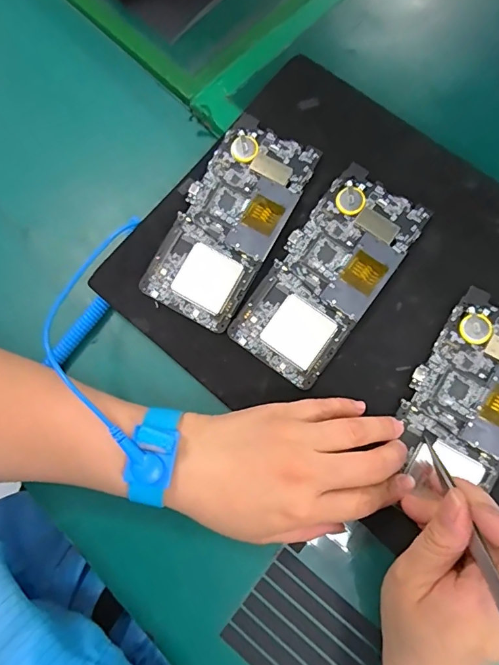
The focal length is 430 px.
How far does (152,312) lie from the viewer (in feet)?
1.053

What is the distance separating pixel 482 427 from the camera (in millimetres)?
280

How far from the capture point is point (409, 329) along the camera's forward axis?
0.995 feet

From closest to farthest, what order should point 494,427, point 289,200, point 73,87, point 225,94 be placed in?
point 494,427 → point 289,200 → point 225,94 → point 73,87

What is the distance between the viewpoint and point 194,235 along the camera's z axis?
321 mm

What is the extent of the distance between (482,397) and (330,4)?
0.342 meters

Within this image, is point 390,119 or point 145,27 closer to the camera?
point 390,119

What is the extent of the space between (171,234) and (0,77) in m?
0.529

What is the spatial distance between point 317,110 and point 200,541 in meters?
0.332

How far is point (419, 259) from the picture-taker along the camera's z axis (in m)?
0.305

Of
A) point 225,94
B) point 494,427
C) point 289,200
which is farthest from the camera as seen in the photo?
point 225,94

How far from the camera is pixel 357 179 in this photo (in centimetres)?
31.1

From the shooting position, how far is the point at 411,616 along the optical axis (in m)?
0.222

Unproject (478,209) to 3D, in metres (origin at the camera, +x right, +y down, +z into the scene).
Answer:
(0.163, -0.087, 0.305)

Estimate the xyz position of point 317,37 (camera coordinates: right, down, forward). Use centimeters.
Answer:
(5.8, -25.2, 36.7)

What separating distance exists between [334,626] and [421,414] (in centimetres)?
15.4

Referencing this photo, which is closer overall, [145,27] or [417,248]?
[417,248]

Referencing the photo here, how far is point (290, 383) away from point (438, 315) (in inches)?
4.48

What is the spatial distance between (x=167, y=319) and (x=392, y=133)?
8.69 inches

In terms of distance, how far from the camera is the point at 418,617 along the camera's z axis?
219mm

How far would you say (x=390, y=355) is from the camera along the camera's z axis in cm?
30.4

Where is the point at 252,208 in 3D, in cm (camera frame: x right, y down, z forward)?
(0.2, -9.1, 31.7)

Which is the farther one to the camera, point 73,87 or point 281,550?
point 73,87
